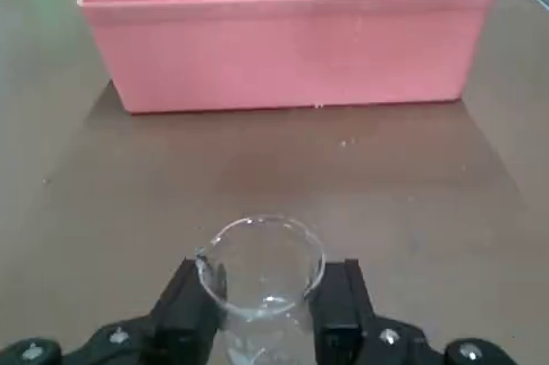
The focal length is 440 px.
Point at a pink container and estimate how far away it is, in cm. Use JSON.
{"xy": [289, 13], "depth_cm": 32.8}
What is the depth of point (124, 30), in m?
0.33
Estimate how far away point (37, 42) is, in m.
0.53
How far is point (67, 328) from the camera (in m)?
0.23
